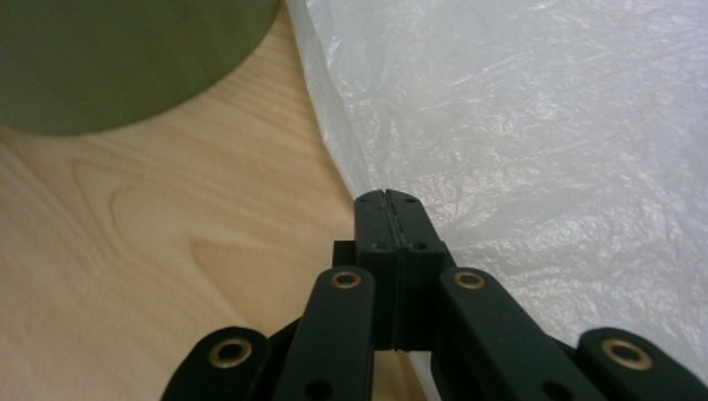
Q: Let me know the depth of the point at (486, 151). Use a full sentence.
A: In camera coordinates, the point at (486, 151) has a depth of 11.6 cm.
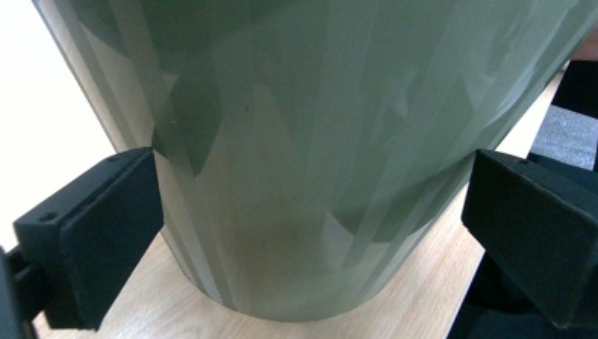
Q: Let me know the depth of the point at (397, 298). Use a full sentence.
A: In camera coordinates, the point at (397, 298) has a depth of 18.4 cm.
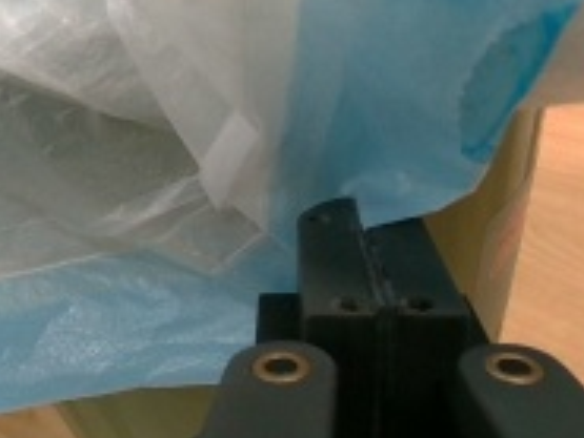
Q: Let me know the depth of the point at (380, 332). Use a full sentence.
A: In camera coordinates, the point at (380, 332) has a depth of 7.8 cm.
